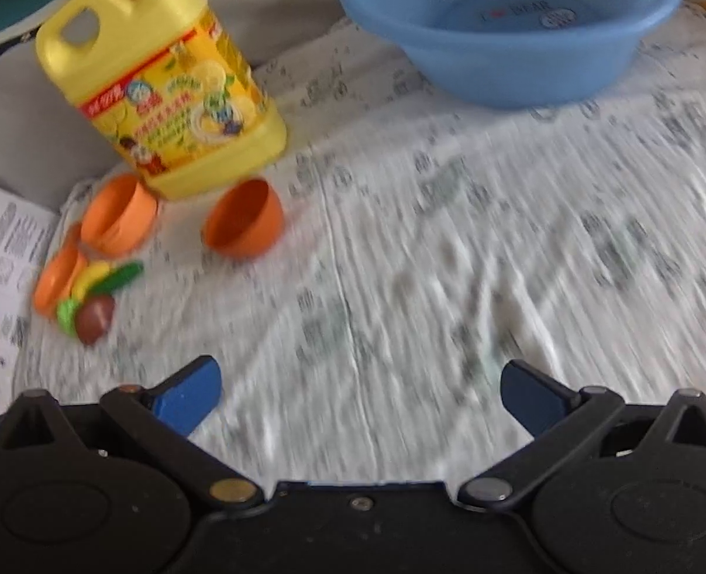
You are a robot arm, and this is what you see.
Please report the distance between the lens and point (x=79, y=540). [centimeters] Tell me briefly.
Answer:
Somewhere near 4 cm.
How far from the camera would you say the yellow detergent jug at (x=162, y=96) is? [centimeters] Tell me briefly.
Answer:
Close to 30 cm.
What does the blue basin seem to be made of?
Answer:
It seems to be made of plastic.
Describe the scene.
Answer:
A black gripper with blue pads is held over a white patterned cloth. A yellow jug, some orange bowls and a few small colorful toy-like items are on the left, and a blue basin sits at the top right. The image is slightly blurry.
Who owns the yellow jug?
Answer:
The photo can't show that.
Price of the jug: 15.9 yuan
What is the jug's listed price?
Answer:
15.9 yuan
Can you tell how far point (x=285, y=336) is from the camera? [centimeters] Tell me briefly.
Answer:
Close to 29 cm.
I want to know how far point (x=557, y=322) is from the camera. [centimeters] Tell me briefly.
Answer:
Roughly 22 cm from the viewpoint.
